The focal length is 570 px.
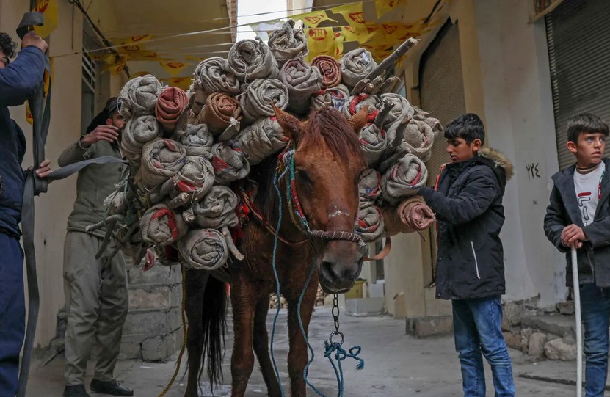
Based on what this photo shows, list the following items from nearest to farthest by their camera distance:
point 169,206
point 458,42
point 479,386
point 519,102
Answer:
point 169,206, point 479,386, point 519,102, point 458,42

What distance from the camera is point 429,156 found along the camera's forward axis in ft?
10.1

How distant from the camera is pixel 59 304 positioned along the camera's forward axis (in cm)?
593

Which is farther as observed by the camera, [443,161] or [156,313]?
[443,161]

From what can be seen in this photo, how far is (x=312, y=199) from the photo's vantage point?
2491mm

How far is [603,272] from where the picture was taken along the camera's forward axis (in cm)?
293

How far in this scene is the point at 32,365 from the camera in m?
4.81

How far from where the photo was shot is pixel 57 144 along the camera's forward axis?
239 inches

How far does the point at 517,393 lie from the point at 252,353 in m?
2.11

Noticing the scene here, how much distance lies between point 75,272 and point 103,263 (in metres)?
0.21

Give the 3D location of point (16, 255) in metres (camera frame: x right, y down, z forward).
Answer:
(-1.30, 0.26, 2.51)

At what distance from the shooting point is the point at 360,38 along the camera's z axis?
751 cm

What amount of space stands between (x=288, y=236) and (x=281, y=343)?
4872mm

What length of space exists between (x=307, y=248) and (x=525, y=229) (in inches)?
158

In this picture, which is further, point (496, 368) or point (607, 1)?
point (607, 1)

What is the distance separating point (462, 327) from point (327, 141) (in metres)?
1.57

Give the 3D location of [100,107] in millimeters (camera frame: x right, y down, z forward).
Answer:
(-3104, -1383, 8565)

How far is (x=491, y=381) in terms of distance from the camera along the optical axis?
176 inches

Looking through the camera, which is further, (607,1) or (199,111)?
(607,1)

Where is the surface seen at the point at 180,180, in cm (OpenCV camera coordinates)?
(-60, -9, 270)

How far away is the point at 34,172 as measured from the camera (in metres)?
2.69

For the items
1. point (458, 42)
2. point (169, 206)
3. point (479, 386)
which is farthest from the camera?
point (458, 42)

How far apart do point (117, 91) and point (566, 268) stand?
6.94m
